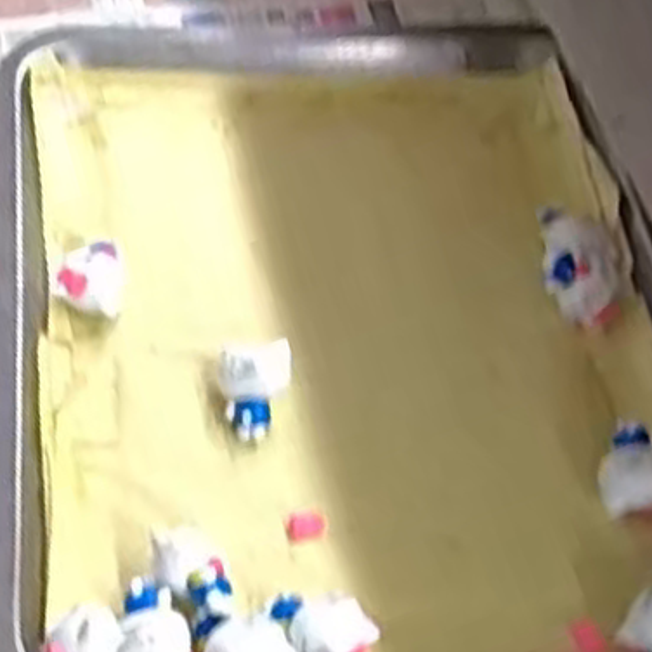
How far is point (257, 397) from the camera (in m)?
0.412
